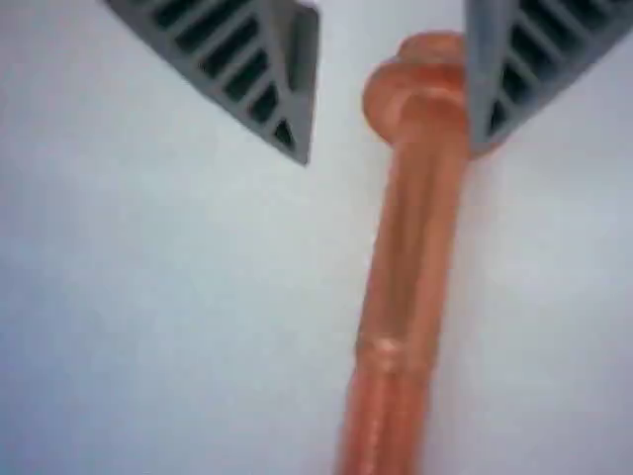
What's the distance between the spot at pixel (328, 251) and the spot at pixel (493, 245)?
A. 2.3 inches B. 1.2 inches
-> A. 2.3 inches
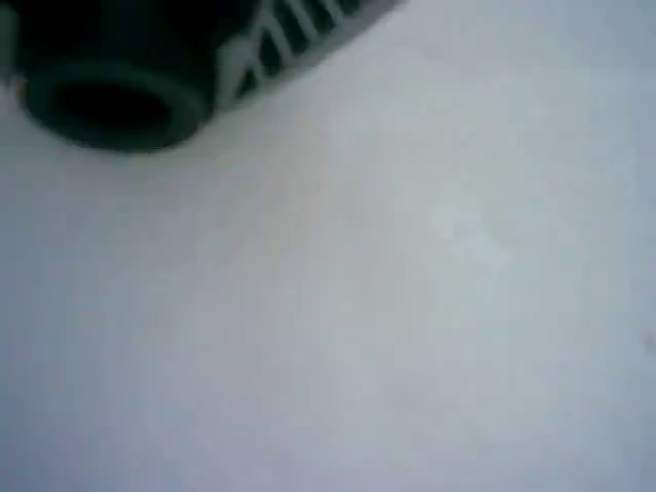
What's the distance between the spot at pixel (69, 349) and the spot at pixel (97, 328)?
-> 0.4 inches
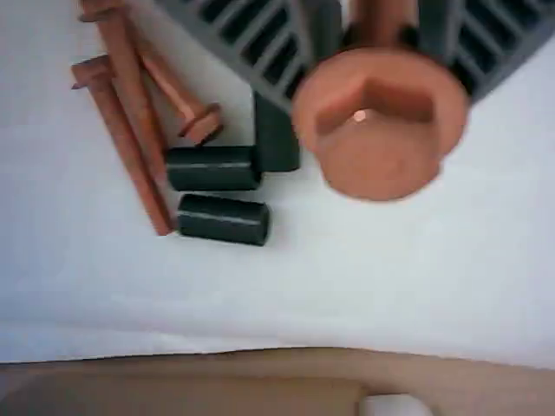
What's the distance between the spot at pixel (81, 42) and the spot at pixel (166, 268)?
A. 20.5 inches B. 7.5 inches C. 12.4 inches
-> B. 7.5 inches
